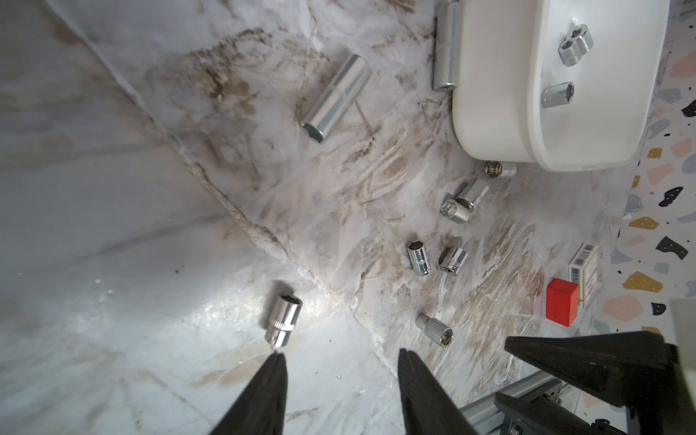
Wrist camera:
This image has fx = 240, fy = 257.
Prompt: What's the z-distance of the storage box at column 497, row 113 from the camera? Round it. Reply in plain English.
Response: Looking through the camera, the storage box at column 497, row 113 is about 0.16 metres away.

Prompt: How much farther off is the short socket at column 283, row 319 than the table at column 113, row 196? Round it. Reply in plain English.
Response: The distance from the camera to the short socket at column 283, row 319 minus the distance to the table at column 113, row 196 comes out to 0.04 metres.

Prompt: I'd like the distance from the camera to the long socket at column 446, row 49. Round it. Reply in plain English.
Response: Measured from the camera, the long socket at column 446, row 49 is 0.17 metres away.

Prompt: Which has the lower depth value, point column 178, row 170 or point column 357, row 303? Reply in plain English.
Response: Of point column 178, row 170 and point column 357, row 303, the camera is closer to point column 178, row 170.

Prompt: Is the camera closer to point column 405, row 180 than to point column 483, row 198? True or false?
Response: True.

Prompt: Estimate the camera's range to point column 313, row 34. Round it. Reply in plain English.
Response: In camera coordinates, point column 313, row 34 has a depth of 0.13 metres.

